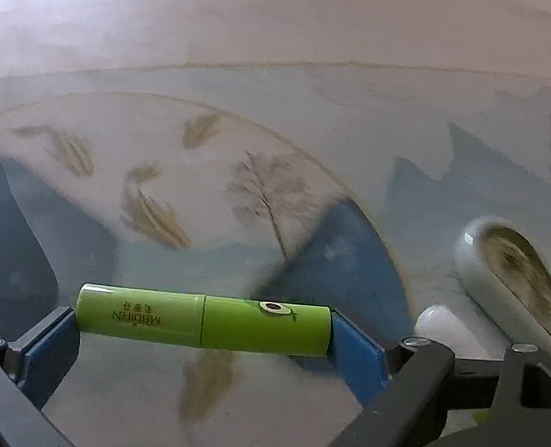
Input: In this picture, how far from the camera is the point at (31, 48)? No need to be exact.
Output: approximately 10 in
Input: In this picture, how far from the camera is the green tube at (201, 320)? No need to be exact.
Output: approximately 6 in
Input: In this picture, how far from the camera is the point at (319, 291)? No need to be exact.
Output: approximately 8 in
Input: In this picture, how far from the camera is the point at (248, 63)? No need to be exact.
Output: approximately 12 in
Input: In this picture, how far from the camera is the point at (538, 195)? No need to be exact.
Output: approximately 11 in
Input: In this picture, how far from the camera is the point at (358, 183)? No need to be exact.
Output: approximately 10 in
